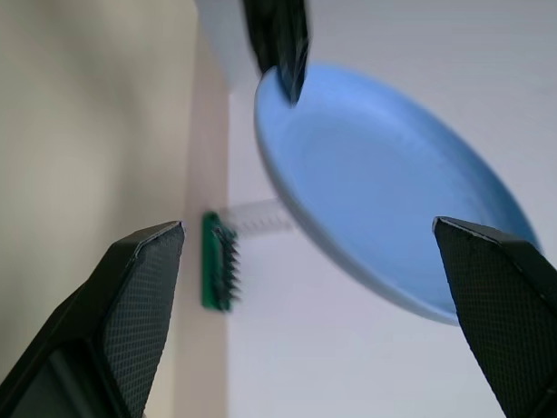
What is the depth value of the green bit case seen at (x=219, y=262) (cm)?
about 56.5 centimeters
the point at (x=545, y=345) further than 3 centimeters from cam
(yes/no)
yes
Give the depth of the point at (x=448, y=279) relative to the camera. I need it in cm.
about 9.4 centimeters
